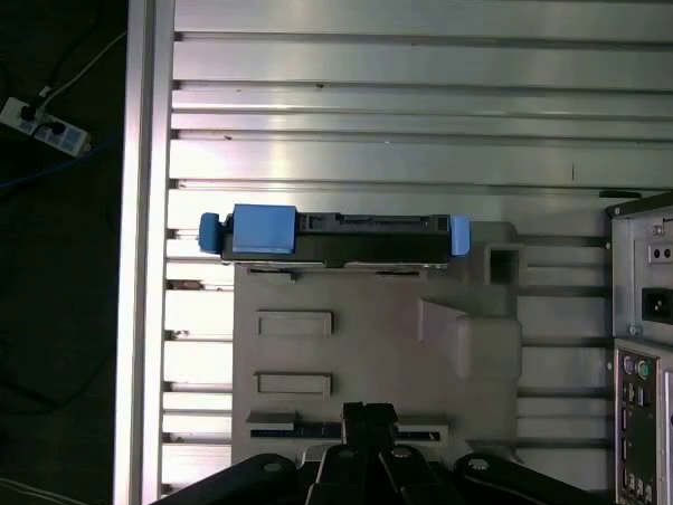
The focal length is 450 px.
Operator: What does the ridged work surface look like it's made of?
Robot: Bare metal, likely aluminum
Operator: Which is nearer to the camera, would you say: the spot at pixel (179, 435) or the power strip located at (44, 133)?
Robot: spot at pixel (179, 435)
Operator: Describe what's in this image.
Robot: A top-down view of a ridged metal table with a black and blue part resting at the edge of a grey molded fixture, a computer-like unit with ports on the right, and a dark gripper at the bottom.
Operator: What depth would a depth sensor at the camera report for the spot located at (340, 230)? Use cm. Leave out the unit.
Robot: 19.4
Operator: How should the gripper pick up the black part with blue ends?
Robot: Grip it gently across its narrow sides and lift it straight up without squeezing hard.
